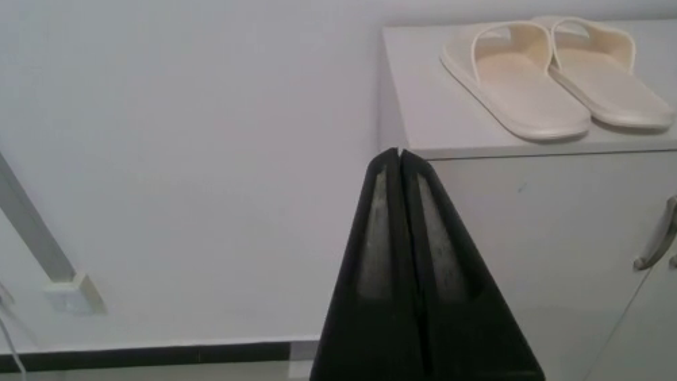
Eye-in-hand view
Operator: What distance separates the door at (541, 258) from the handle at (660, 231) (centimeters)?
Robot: 9.0 centimeters
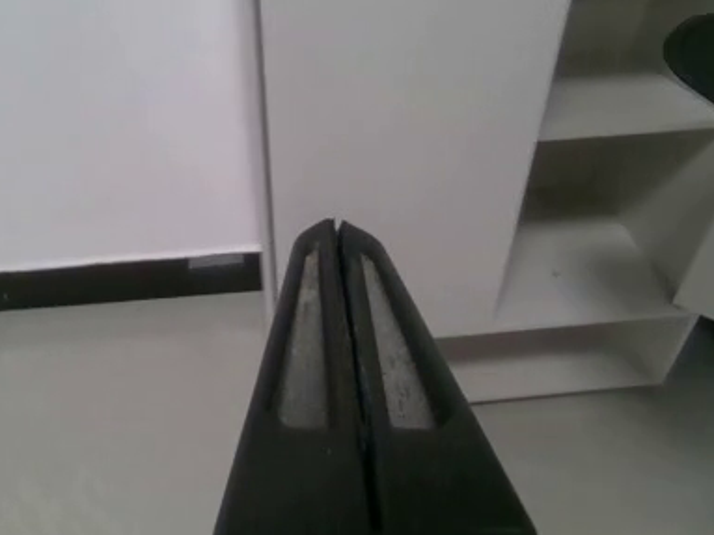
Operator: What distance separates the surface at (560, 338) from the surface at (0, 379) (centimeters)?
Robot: 60.2 centimeters
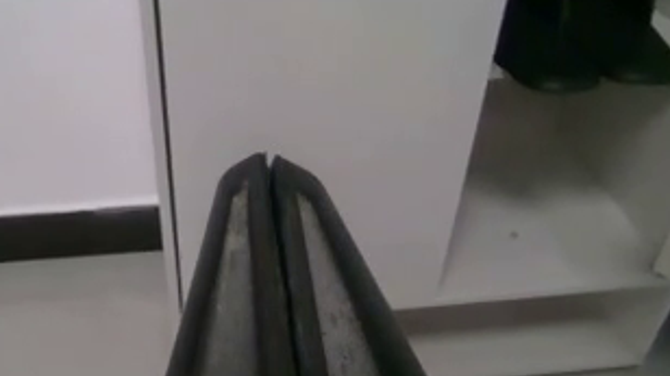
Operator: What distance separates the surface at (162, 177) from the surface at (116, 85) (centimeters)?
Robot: 21.4 centimeters
